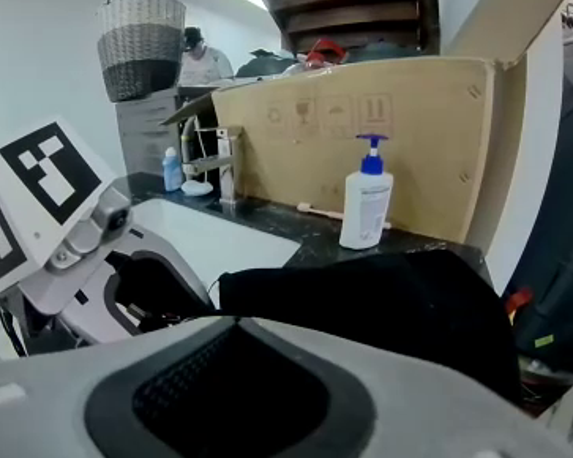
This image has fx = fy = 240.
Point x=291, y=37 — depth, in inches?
In camera coordinates, point x=291, y=37 has a depth of 75.3 in.
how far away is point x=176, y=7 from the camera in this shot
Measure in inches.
The distance between the lens and point x=176, y=7 is 26.0 in.
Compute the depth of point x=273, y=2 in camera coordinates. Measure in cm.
From where the picture was taken, point x=273, y=2 is about 152.1 cm away.
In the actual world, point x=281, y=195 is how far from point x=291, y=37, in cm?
A string stretched from point x=281, y=195 to point x=291, y=37 would measure 226.0 cm.
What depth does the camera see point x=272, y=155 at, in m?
The distance from the camera to point x=272, y=155 is 0.472 m.
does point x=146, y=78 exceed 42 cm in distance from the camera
yes
